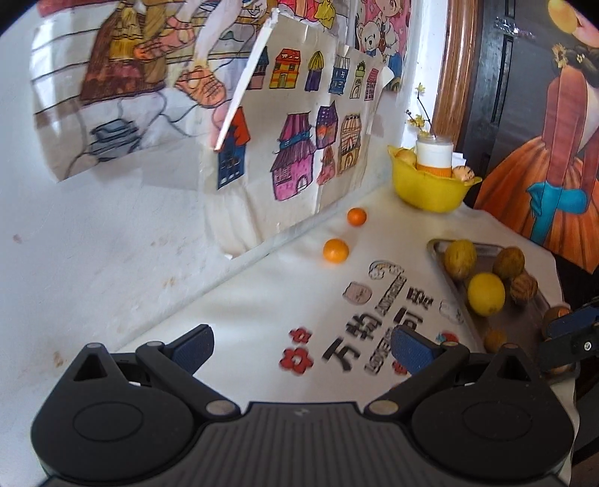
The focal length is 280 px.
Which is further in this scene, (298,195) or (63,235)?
(298,195)

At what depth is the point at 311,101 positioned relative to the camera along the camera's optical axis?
30.4 centimetres

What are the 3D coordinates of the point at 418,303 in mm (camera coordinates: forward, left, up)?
(335, -152, -58)

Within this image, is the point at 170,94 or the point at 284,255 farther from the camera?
the point at 284,255

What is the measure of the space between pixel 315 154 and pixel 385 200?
0.264 m

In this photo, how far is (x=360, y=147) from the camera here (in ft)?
1.514

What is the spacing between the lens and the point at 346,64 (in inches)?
12.77

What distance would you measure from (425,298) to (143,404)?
0.356 m

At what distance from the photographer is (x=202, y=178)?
0.804 ft

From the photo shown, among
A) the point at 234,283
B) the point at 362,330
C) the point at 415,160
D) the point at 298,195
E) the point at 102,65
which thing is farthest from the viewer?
the point at 415,160

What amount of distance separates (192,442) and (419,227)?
525 millimetres

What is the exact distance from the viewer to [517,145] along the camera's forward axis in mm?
622

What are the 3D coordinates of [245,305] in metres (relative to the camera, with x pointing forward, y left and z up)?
(0.303, 0.063, -0.052)

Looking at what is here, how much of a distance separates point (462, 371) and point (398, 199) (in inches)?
21.96

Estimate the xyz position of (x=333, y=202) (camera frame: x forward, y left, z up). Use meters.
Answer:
(0.463, -0.054, 0.097)

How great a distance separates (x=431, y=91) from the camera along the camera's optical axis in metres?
0.543

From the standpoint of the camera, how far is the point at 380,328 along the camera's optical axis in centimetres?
29.8

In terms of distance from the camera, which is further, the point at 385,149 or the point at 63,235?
the point at 385,149

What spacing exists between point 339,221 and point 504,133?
67.7 cm

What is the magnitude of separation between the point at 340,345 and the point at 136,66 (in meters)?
0.311

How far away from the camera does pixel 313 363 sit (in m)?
0.255

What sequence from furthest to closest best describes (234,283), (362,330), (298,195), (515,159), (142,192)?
(515,159) → (298,195) → (234,283) → (362,330) → (142,192)

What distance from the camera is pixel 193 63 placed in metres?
0.174
